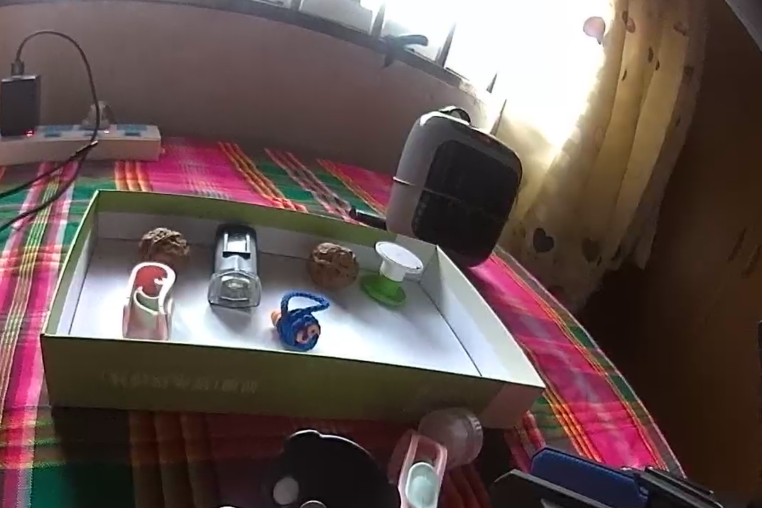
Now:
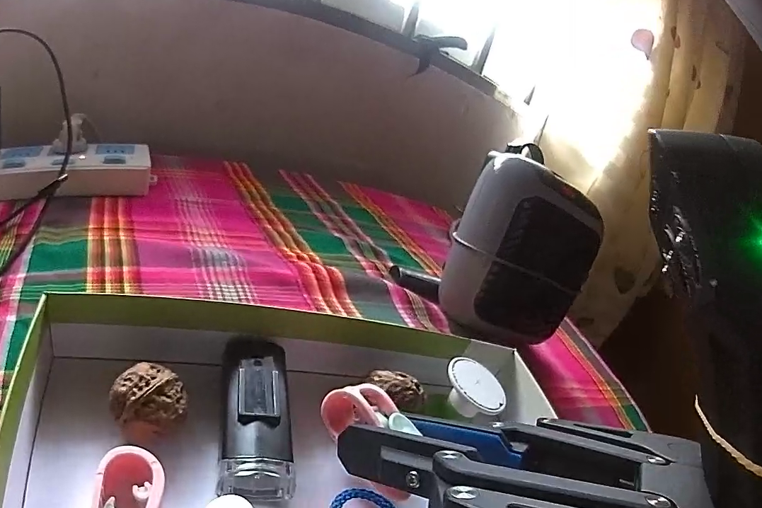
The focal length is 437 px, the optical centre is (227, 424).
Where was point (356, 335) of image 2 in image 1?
[308, 226]
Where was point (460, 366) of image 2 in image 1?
[385, 245]
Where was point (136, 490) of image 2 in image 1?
[156, 280]
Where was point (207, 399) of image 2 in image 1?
[202, 258]
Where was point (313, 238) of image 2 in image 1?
[288, 191]
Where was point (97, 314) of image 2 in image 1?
[130, 207]
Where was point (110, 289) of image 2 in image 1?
hidden
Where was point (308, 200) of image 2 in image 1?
[287, 169]
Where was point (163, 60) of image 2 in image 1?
[169, 60]
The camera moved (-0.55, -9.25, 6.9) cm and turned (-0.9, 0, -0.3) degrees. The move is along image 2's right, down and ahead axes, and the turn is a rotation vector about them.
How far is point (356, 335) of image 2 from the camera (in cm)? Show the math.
In image 1: (308, 226)
Lens distortion: too large to triangulate
Depth ≈ 18.8 cm
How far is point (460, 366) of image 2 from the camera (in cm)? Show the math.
In image 1: (385, 245)
Lens distortion: too large to triangulate
Depth ≈ 18.3 cm
